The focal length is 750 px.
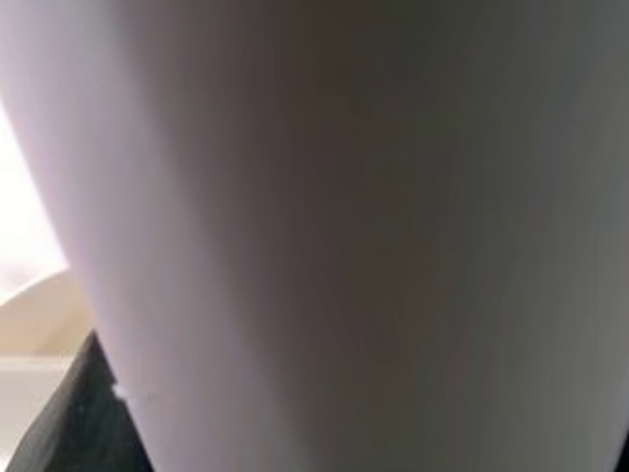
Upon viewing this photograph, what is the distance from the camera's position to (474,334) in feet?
0.181

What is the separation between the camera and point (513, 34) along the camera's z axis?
43 millimetres

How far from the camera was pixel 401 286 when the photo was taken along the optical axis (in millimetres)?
52

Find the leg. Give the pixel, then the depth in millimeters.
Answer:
(351, 129), 45 millimeters

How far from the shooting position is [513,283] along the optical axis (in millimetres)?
53

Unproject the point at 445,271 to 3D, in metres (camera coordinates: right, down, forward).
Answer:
(0.009, 0.002, 0.052)

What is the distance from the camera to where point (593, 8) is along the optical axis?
0.141 feet

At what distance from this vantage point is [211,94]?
1.77 inches

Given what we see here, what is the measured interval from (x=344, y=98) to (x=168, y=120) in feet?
0.037

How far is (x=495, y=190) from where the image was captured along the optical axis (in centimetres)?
4.9

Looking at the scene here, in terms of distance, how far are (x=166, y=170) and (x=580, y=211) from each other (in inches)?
1.11

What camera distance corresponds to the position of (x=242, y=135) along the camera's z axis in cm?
4.6

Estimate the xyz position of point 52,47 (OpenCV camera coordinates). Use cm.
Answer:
(-1.7, -1.2, 4.7)

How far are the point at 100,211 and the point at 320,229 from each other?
0.054 feet
